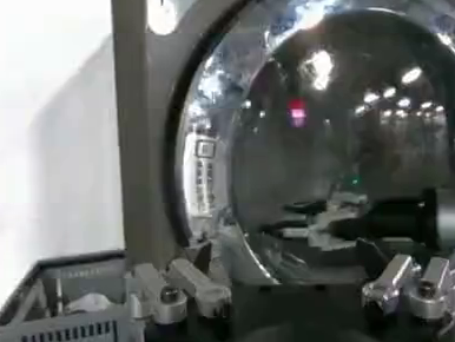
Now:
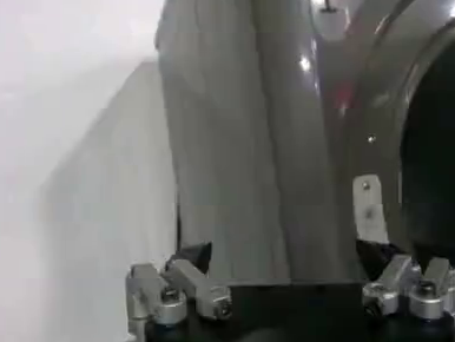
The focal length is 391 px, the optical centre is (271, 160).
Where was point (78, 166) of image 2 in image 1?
[61, 104]
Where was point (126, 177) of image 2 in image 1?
[103, 118]
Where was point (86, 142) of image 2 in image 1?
[70, 83]
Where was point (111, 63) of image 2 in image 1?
[96, 15]
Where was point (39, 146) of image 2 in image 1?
[29, 83]
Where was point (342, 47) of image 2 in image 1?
[170, 40]
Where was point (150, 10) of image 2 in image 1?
out of view
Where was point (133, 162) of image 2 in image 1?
[110, 105]
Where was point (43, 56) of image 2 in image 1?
[36, 4]
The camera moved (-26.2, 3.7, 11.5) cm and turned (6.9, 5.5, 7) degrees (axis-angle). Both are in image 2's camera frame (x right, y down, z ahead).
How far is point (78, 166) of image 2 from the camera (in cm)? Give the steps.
In image 1: (61, 104)
Lens distortion: small
Corrected for the turn = (61, 104) rotated by (-6.9, -5.5, -7) degrees = (9, 179)
Shift in x = 9 - 78 = -69 px
Pixels from centre = 9 - 271 = -262 px
Depth = (focal length * move right - pixels from centre * move ahead) / shift = (391 * (-26.2) - (-262) * 11.5) / (-69) = (-10244.2 - (-3013)) / (-69) = -7231.2 / (-69) = 104.8 cm
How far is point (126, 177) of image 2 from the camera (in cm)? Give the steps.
In image 1: (103, 118)
Lens distortion: small
Corrected for the turn = (103, 118) rotated by (-6.9, -5.5, -7) degrees = (56, 188)
Shift in x = 56 - 126 = -70 px
Pixels from centre = 56 - 271 = -215 px
Depth = (focal length * move right - pixels from centre * move ahead) / shift = (391 * (-26.2) - (-215) * 11.5) / (-70) = (-10244.2 - (-2472.5)) / (-70) = -7771.7 / (-70) = 111.0 cm
